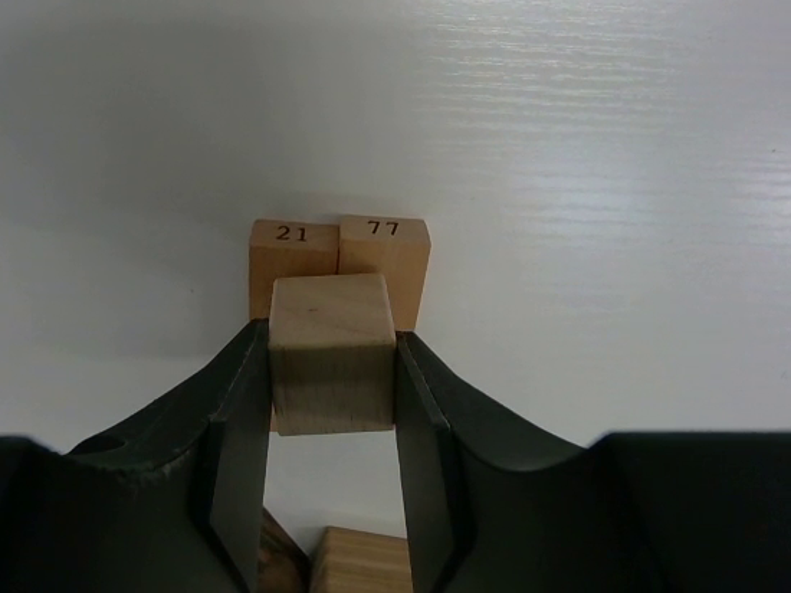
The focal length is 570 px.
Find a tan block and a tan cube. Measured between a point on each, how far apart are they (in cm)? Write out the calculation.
Tan block: at (390, 246), depth ~ 15.3 cm
Tan cube: at (288, 248), depth ~ 15.3 cm
Offset in the image plane ~ 2.7 cm
Depth offset = 15.3 - 15.3 = 0.0 cm
Distance = sqrt(offset in the image plane**2 + depth offset**2) = sqrt(2.7**2 + 0.0**2) = 2.7 cm
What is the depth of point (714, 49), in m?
0.136
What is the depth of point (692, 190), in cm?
15.7
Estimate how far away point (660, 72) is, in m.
0.139
